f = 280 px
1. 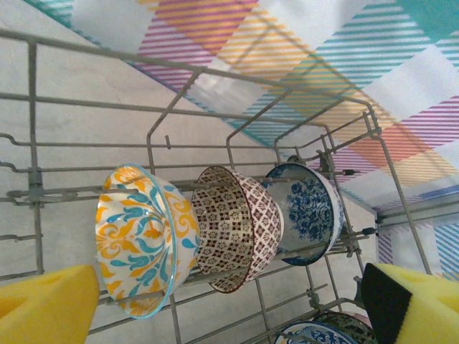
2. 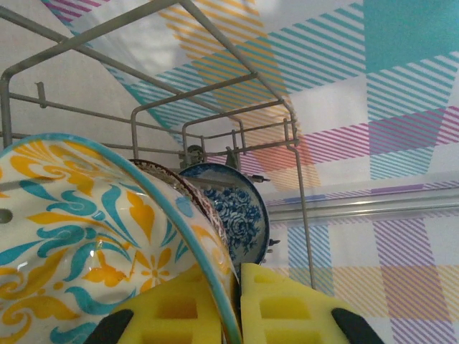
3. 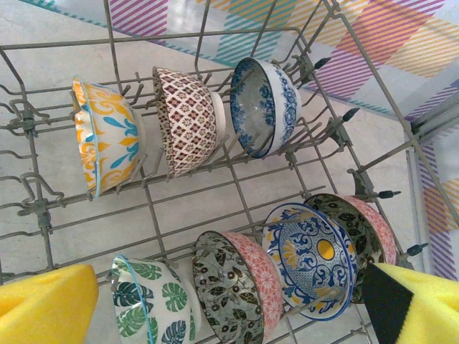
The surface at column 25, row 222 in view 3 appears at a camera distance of thirty-two centimetres.
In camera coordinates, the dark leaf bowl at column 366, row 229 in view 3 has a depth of twenty-six centimetres.
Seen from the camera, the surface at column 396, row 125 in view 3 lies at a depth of fifty-two centimetres.
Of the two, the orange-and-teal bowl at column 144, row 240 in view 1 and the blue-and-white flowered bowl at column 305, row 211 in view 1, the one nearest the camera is the orange-and-teal bowl.
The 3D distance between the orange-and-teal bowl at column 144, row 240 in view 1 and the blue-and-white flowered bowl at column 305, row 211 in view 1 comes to twenty centimetres.
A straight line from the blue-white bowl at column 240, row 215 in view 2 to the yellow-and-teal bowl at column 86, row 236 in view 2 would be eighteen centimetres long.
